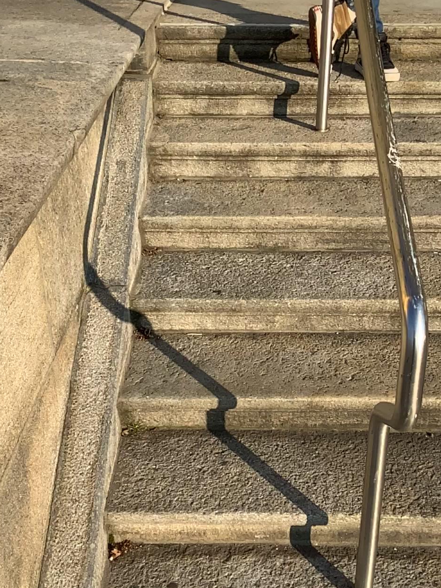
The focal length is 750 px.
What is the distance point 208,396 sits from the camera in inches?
82.1

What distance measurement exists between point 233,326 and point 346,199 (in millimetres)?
691

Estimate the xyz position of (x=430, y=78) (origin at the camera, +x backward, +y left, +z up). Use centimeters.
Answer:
(-299, -84, 86)

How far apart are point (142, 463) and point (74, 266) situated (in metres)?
0.55

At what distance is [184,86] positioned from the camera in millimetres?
3013

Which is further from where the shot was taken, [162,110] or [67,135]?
[162,110]

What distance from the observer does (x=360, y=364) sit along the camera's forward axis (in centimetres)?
219

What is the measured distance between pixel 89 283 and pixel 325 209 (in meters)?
0.90

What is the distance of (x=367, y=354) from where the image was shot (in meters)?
2.21

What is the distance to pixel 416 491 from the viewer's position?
1.88 m

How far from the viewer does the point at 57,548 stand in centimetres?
174

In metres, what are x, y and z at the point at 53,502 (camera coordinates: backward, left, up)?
(-1.79, 0.40, -0.50)

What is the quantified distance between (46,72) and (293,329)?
39.8 inches

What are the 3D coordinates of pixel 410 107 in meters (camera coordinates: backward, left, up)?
(-2.83, -0.72, 0.71)

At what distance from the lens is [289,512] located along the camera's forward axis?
1880 millimetres

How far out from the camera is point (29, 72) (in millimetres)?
2066

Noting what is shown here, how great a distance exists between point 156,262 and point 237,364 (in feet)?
1.44

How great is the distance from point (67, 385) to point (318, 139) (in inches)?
54.8

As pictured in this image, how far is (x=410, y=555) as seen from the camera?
188 centimetres
